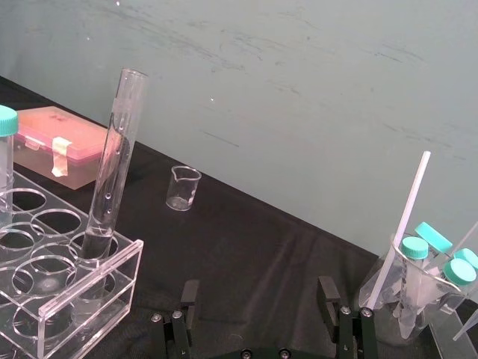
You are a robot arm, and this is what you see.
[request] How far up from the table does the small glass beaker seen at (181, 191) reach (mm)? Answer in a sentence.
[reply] The small glass beaker seen at (181, 191) rises 49 mm from the table.
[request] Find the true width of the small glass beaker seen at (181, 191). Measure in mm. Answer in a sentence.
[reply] The small glass beaker seen at (181, 191) is roughly 35 mm across.
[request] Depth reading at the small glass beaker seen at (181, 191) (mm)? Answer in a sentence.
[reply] The distance between the lens and the small glass beaker seen at (181, 191) is 377 mm.
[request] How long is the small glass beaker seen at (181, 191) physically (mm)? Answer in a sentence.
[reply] The physical length of the small glass beaker seen at (181, 191) comes to roughly 60 mm.
